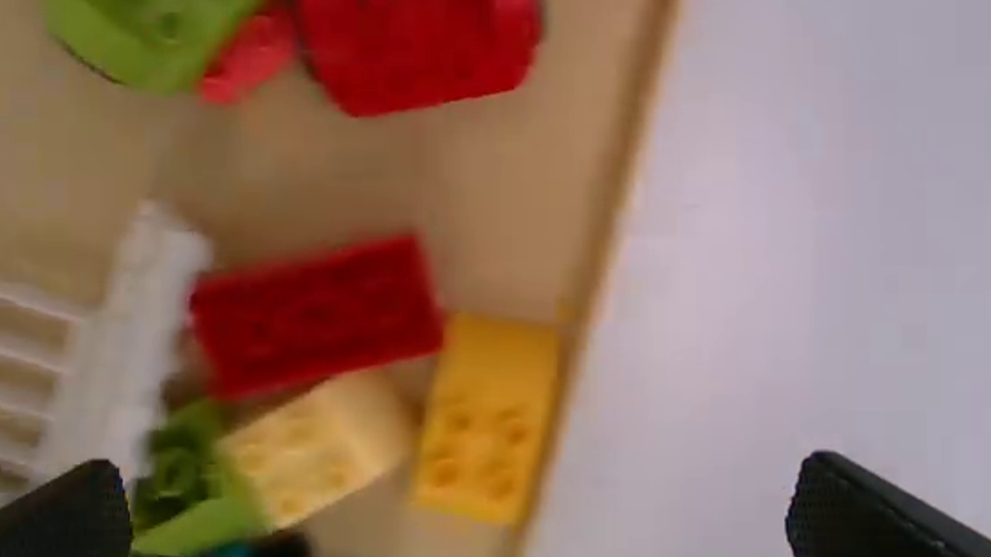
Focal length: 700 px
The side-to-side move that centers the gripper on the pale yellow block at [321, 447] is 4 cm left.
Measured from the camera, the pale yellow block at [321, 447] is 19 cm away.
